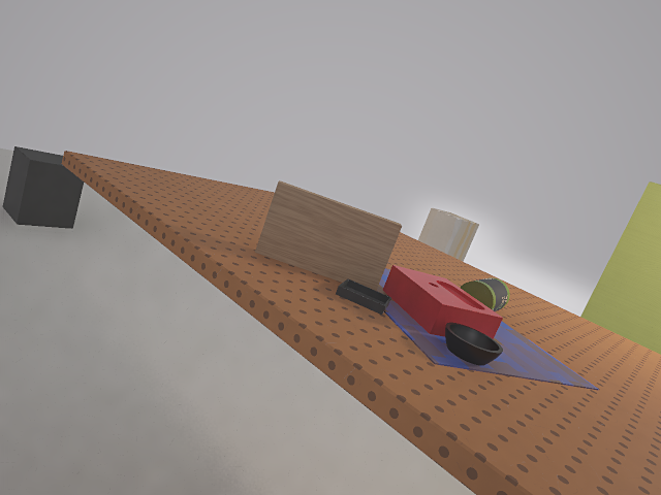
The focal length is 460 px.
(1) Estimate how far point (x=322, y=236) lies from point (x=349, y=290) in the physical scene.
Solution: About 93 millimetres.
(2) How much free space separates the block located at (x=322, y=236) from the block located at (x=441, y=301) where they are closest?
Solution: About 18 millimetres.
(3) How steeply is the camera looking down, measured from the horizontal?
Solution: About 12 degrees.
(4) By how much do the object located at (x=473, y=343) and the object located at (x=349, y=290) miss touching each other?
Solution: About 75 millimetres.
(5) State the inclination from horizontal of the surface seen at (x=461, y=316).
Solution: About 90 degrees.
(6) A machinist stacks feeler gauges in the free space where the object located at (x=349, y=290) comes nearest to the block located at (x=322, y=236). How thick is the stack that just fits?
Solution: About 15 millimetres.
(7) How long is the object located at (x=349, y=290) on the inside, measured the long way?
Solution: About 60 millimetres.
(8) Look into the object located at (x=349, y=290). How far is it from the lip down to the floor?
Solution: About 10 millimetres.
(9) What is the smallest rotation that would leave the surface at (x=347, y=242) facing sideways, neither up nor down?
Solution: About 0 degrees.
